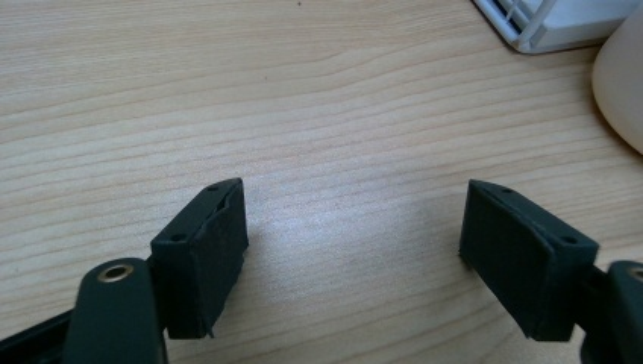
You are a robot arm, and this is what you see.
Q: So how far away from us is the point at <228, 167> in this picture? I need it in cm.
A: 11.9cm
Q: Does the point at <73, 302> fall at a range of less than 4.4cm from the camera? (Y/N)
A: N
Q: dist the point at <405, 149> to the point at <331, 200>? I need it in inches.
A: 1.4in
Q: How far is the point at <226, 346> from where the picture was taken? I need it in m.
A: 0.090m
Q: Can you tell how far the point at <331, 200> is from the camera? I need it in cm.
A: 11.3cm
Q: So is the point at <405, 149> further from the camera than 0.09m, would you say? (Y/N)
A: Y
